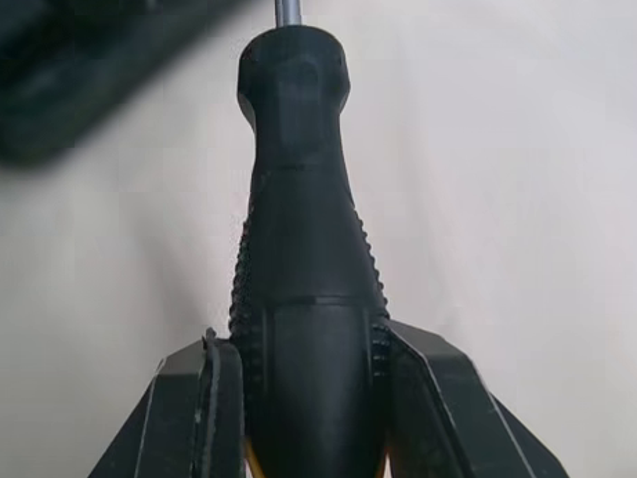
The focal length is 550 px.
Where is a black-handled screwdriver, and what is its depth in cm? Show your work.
Position in the image: (308, 312)
Edges: (238, 260), (371, 256)
Apparent size = √((371 - 238)² + (260 - 256)²) = 133 px
Physical size ≈ 2.2 cm
Depth = focal length · physical size / apparent size = 550 · 2.2 / 133 = 9.1 cm
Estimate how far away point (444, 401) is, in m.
0.065
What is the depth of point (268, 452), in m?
0.083
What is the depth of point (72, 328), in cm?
16.1
